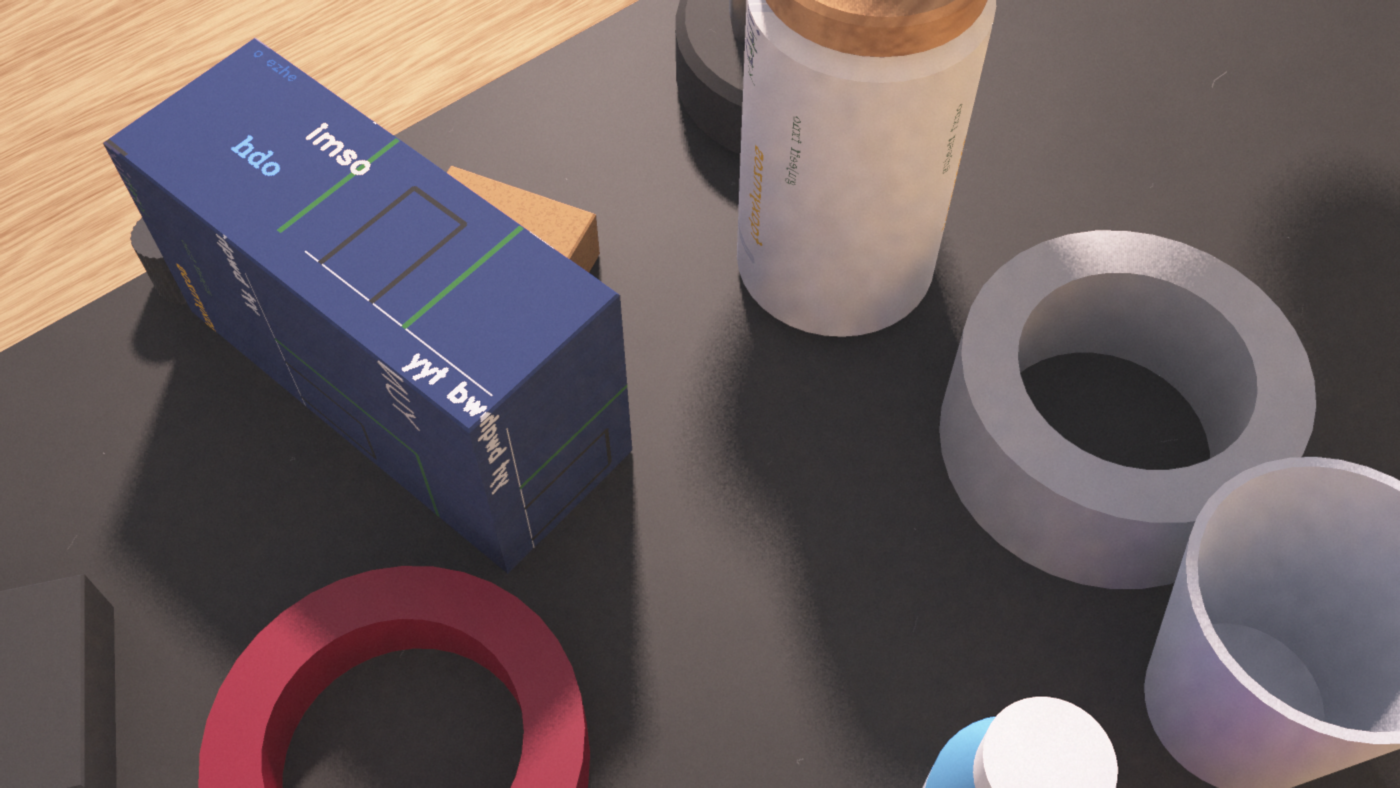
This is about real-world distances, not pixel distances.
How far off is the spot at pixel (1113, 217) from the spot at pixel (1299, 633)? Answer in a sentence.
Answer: The direct distance between the spot at pixel (1299, 633) and the spot at pixel (1113, 217) works out to 181mm.
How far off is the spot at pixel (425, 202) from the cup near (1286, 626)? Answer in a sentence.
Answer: The direct distance between the cup near (1286, 626) and the spot at pixel (425, 202) works out to 299mm.
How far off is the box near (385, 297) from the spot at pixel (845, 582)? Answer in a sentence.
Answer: The direct distance between the spot at pixel (845, 582) and the box near (385, 297) works out to 175mm.
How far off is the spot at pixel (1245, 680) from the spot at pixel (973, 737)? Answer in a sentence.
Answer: The direct distance between the spot at pixel (973, 737) and the spot at pixel (1245, 680) works out to 73mm.
